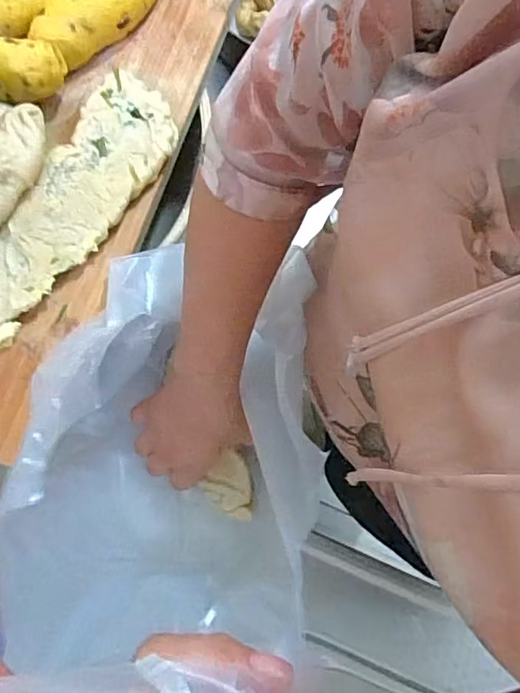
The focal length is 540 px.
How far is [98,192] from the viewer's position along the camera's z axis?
381 mm

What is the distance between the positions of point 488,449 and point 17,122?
14.04 inches

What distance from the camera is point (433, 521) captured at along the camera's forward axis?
0.222 m

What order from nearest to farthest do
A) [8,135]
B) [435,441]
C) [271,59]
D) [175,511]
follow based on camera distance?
[435,441] < [271,59] < [8,135] < [175,511]

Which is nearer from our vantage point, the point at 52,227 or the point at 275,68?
the point at 275,68

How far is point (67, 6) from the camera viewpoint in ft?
1.258

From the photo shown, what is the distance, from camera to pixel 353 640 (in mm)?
508

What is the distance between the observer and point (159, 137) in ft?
1.274

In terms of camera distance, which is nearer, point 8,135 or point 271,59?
point 271,59

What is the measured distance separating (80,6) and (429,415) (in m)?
0.390

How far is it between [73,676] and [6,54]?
39.5 centimetres

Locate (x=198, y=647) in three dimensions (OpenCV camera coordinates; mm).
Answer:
(-21, 99, 193)

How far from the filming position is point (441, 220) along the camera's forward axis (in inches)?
7.37

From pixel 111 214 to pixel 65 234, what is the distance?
3.6 centimetres

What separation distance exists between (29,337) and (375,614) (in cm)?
38.2

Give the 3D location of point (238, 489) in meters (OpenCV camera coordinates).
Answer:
(-0.020, 0.119, 0.483)

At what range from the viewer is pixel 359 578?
513 millimetres

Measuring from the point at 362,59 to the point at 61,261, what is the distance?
25.5 cm

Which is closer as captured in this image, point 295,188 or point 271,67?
point 271,67

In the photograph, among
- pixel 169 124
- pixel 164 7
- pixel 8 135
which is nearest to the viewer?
pixel 8 135

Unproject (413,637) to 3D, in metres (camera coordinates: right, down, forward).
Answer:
(0.133, 0.248, 0.509)

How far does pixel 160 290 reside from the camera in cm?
40.1

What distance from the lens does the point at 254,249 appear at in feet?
1.077
